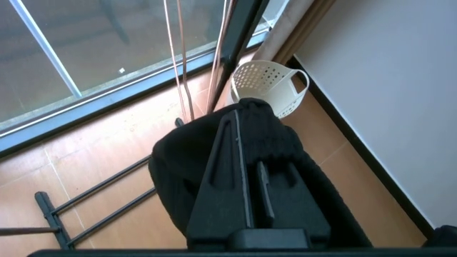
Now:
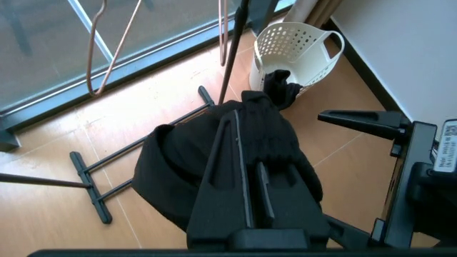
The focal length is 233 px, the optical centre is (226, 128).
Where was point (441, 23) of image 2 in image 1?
[383, 66]
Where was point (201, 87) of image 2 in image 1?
[178, 119]
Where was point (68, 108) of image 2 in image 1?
[33, 144]
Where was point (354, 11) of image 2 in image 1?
[314, 51]
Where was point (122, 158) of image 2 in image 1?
[96, 195]
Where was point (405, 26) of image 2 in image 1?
[357, 67]
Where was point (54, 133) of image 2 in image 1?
[16, 172]
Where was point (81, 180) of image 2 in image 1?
[47, 224]
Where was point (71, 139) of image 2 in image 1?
[37, 177]
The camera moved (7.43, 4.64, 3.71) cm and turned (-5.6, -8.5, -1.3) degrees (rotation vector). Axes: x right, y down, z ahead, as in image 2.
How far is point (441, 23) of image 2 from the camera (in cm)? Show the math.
Match in image 1: (383, 66)
Lens distortion: small
Without the rotation = (383, 66) rotated by (5.6, 8.5, 1.3) degrees = (448, 36)
Disparity in y = 36 − 23 = 13 px
Pixels from centre = 36 − 128 = -92 px
Depth = (focal length × move down − pixels from centre × move ahead) ÷ disparity = (233 × 4.64 − (-92) × 3.71) ÷ 13 = (1081.12 − (-341.32)) ÷ 13 = 1422.44 ÷ 13 = 109.4 cm
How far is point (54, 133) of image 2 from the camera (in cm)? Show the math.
Match in image 1: (16, 172)
Lens distortion: small
Without the rotation = (16, 172) rotated by (5.6, 8.5, 1.3) degrees = (73, 141)
Disparity in x = 73 − 54 = 19 px
Pixels from centre = 73 − 226 = -153 px
Depth = (focal length × move right − pixels from centre × move ahead) ÷ disparity = (233 × 7.43 − (-153) × 3.71) ÷ 19 = (1731.19 − (-567.63)) ÷ 19 = 2298.82 ÷ 19 = 121.0 cm
